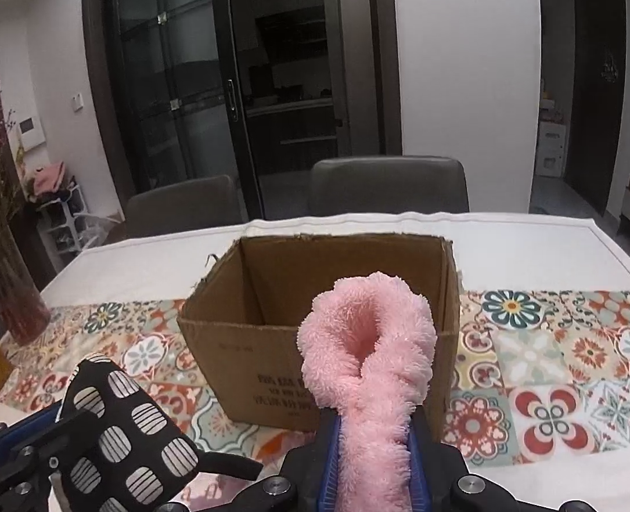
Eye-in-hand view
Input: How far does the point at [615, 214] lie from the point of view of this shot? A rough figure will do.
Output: 2.04 m.
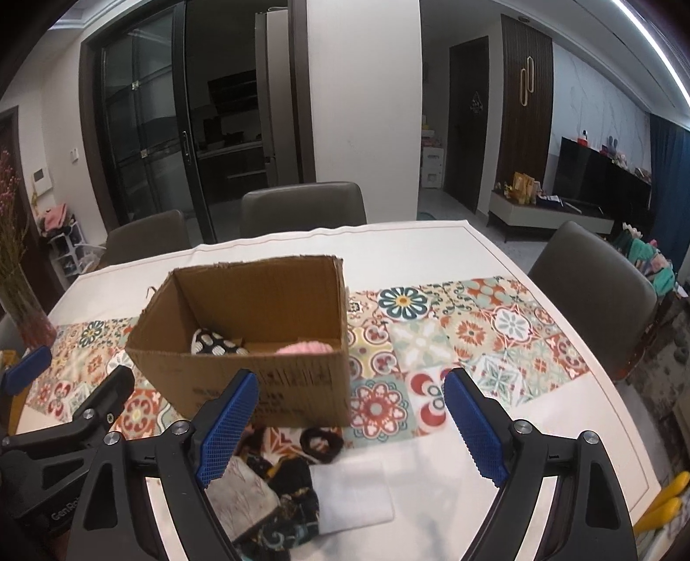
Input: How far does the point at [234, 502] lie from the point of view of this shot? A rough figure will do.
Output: 0.18 m.
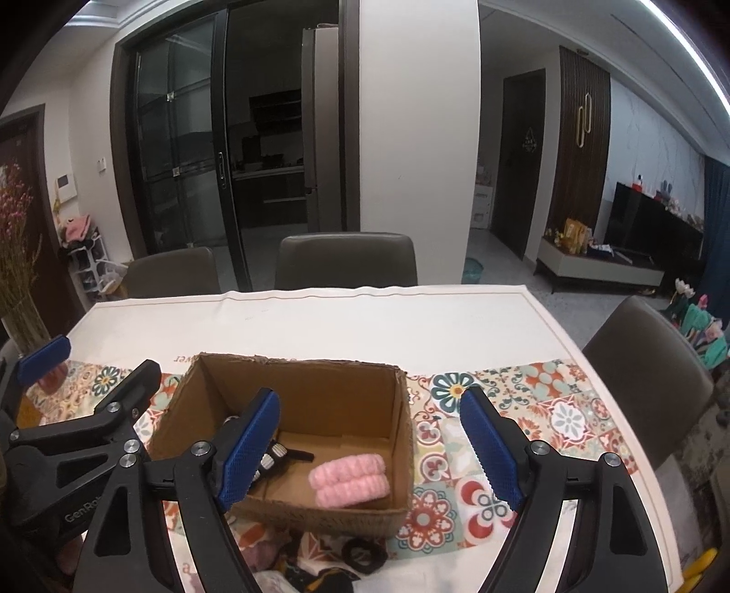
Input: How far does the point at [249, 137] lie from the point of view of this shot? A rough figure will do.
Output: 2.89 m.
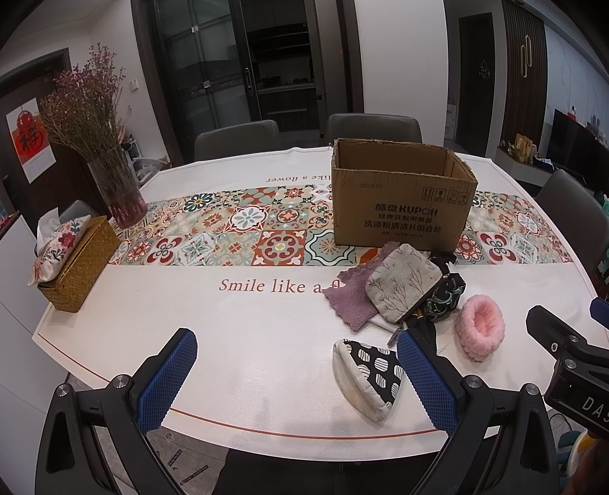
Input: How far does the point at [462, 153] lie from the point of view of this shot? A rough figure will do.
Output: 2.71 m.
